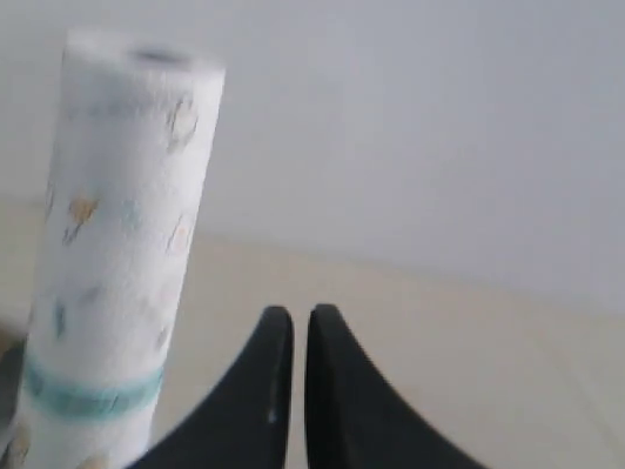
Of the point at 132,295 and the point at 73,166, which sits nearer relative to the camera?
the point at 73,166

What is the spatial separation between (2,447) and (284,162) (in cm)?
41.0

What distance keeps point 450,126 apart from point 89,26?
1.363ft

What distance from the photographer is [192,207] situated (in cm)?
32.6

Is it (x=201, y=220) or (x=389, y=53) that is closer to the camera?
(x=389, y=53)

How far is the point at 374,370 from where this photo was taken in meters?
0.090

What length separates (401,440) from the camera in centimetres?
7.3

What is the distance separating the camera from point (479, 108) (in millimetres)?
665

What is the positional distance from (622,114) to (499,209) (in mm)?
174

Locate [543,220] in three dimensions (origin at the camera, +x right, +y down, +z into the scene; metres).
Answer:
(0.289, -0.018, 0.733)

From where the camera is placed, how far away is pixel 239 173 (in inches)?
27.05

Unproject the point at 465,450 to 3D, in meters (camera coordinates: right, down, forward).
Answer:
(0.123, 0.173, 0.486)

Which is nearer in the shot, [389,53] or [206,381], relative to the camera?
[206,381]

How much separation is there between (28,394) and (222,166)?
1.253 ft

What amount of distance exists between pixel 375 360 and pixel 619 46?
0.438 meters

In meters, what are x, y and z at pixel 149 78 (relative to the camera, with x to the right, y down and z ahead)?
(-0.077, -0.074, 0.270)

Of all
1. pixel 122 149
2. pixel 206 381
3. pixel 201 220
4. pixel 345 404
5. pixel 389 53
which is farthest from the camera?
pixel 201 220

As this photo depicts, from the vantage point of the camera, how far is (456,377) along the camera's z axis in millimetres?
577

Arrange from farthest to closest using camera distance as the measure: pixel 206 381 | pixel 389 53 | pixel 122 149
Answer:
pixel 389 53, pixel 206 381, pixel 122 149

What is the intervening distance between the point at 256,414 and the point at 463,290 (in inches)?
27.89

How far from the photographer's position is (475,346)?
2.097ft

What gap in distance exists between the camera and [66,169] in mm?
294

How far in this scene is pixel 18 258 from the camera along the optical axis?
23.31 inches
